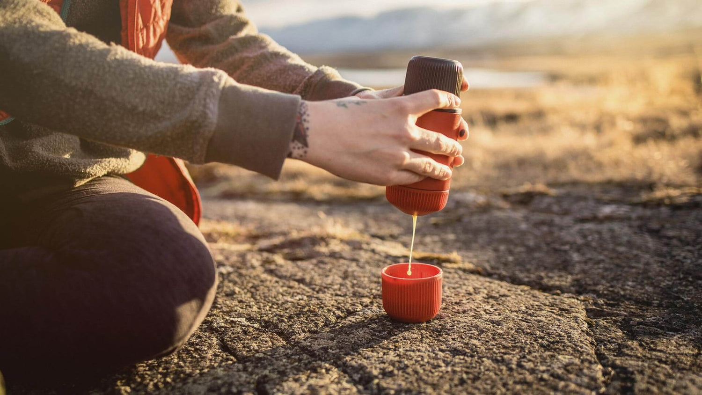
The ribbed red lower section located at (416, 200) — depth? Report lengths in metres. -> approx. 0.693 m
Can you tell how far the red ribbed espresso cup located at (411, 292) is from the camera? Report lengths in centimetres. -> approx. 72.3 cm
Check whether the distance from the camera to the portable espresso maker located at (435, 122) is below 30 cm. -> no
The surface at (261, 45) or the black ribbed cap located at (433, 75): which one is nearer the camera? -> the black ribbed cap located at (433, 75)
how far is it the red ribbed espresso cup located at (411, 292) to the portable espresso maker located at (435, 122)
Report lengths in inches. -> approx. 7.5 in
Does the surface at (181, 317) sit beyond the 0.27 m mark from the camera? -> yes
